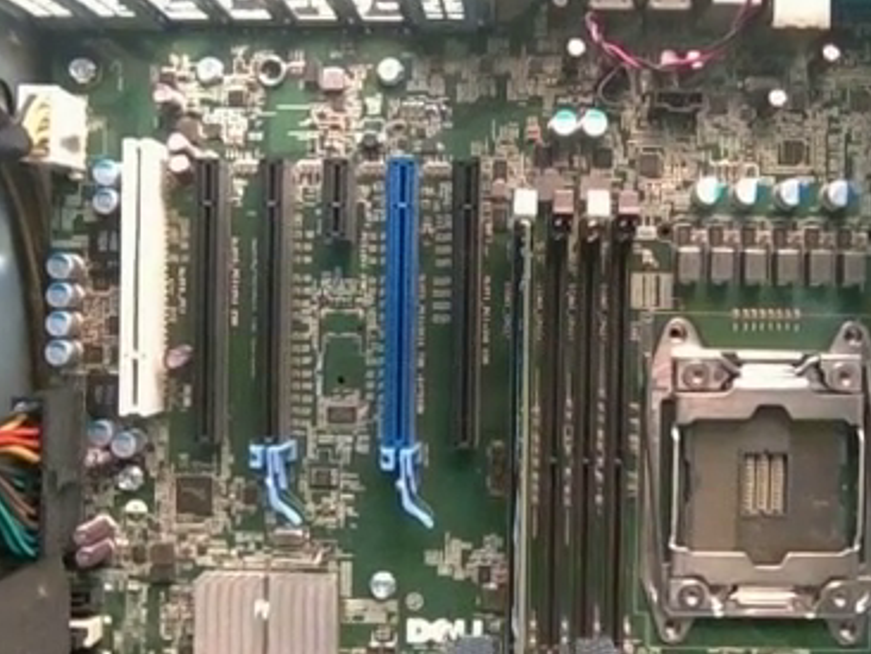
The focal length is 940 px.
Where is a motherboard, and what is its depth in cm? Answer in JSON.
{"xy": [529, 346], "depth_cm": 29.5}
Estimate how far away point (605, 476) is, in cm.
29.9
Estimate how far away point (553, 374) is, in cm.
30.0
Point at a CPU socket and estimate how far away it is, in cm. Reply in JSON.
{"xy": [762, 445], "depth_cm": 29.8}
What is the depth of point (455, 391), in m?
0.297
